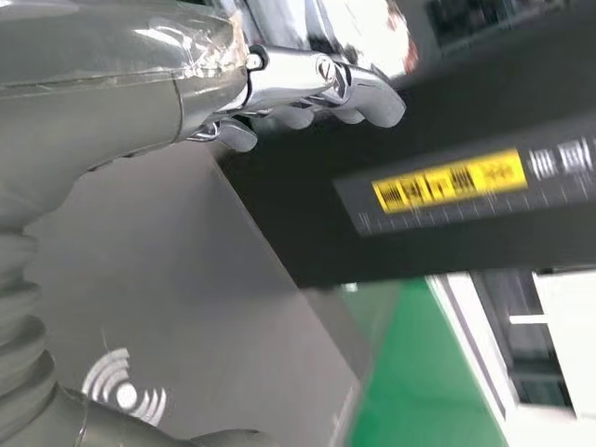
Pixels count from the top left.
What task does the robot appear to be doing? Possibly reaching for or handling an item
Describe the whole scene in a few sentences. A grey robotic arm with shiny metallic fingers reaches in from the left, with what looks like clear plastic wrapped near its wrist. A dark panel bearing a yellow label and white markings stretches across the right side, and a grey surface with a white curved-line symbol lies below. A green area and bright white shapes are blurred in the background.
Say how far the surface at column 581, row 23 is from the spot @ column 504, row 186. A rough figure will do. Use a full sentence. The 3D distance between the surface at column 581, row 23 and the spot @ column 504, row 186 comes to 90 mm.
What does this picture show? It shows a robotic hand with metallic fingers near a dark panel that has a yellow label on it, with grey and green surfaces around it.
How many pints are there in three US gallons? There are 24 US pints in three US gallons.
